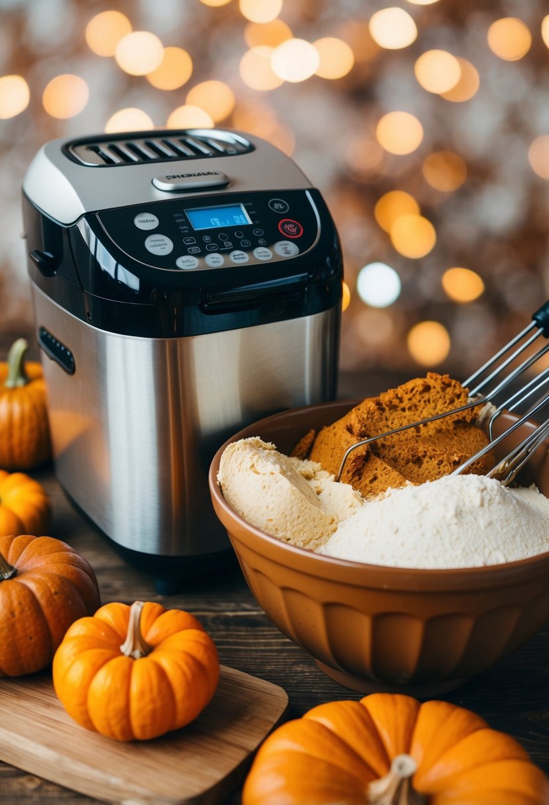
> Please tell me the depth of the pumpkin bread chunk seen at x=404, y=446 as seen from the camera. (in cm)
96.1
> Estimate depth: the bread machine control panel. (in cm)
97.8
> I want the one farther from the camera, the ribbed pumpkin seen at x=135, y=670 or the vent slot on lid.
vent slot on lid
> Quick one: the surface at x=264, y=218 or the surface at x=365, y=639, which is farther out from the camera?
surface at x=264, y=218
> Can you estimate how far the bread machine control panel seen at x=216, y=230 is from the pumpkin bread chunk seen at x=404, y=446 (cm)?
21.6
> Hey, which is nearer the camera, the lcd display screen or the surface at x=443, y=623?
surface at x=443, y=623
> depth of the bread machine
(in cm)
94.1
